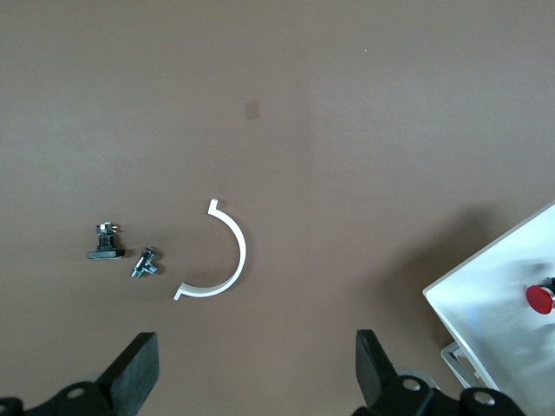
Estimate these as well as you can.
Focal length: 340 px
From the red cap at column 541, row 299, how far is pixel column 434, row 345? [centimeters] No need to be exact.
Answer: 25 centimeters
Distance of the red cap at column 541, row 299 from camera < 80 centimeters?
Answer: yes
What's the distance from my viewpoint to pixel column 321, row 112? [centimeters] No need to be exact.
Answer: 58 centimeters
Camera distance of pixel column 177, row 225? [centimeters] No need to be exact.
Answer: 61 centimeters
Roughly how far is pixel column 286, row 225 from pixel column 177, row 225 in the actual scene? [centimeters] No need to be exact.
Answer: 20 centimeters
